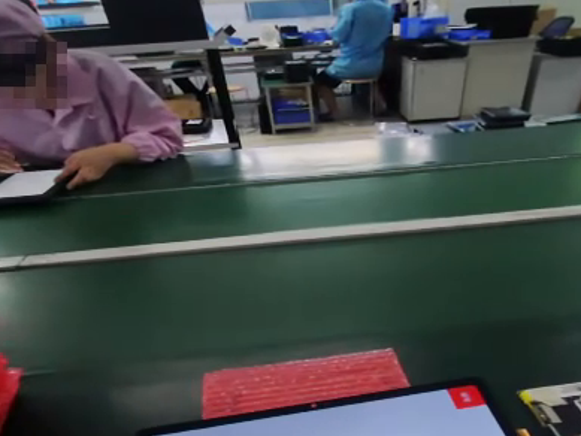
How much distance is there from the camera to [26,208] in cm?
109.2

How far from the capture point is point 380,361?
1.489 ft

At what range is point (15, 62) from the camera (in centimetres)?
116.8

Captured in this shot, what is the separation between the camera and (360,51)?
12.591ft

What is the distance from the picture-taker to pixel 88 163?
45.79 inches

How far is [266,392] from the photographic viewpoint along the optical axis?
0.428m

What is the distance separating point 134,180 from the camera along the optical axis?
1.243 m

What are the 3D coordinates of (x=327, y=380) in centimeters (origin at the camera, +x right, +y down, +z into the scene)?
(3.6, 21.1, 43.6)

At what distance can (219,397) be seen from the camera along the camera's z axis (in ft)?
1.405

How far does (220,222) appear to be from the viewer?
165.5 cm
